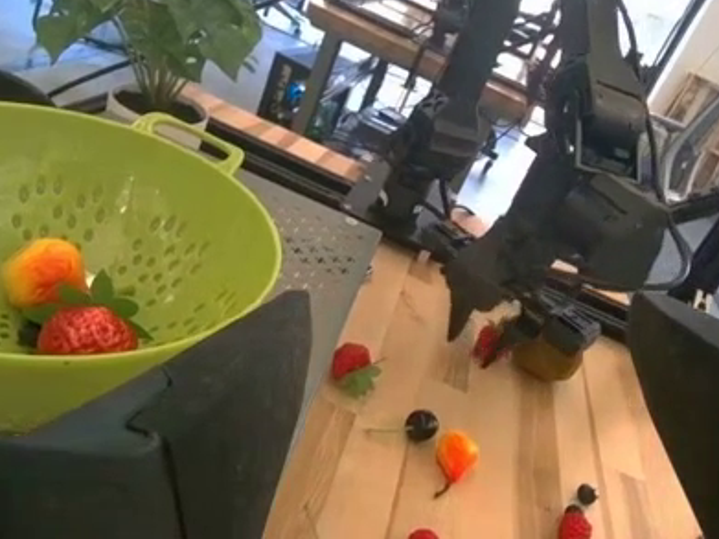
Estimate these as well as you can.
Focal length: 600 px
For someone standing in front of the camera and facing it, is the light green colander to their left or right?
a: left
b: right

b: right

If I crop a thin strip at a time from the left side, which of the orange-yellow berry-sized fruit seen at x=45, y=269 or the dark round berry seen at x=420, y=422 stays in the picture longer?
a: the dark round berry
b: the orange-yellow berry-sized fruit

a: the dark round berry

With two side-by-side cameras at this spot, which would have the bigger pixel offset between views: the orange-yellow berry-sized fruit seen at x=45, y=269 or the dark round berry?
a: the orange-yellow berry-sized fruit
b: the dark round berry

a: the orange-yellow berry-sized fruit

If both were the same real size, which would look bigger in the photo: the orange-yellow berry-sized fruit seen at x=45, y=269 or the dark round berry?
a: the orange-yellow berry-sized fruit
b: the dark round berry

a: the orange-yellow berry-sized fruit

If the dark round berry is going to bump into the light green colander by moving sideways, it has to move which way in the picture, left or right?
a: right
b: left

b: left

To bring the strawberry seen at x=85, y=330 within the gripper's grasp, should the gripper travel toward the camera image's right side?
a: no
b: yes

a: no

